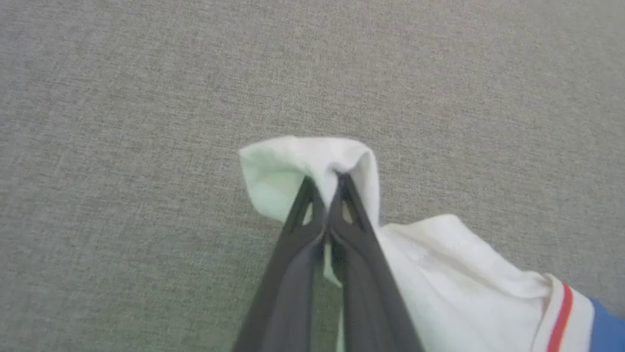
How far away from the viewer does the spot at x=573, y=34 sit (centimeters)? Approximately 23cm
How far is the spot at x=278, y=23 from the spot at x=84, y=131 (centimeters)? Approximately 11cm
Relative to the camera, is the spot at x=84, y=131 farther off than the spot at x=551, y=88? (Y/N) N
Depth of the spot at x=129, y=85 from the viewer (centimeters)? Approximately 15cm
Can you tell how far the spot at x=278, y=23 is from the camera (centimeters)? Approximately 18cm
How far back from the lens is the spot at x=357, y=134 (centimeters)? Approximately 16cm
Measure the spot at x=573, y=34 to the spot at x=57, y=268, straight line. Report lengths in centimeters. Approximately 33cm
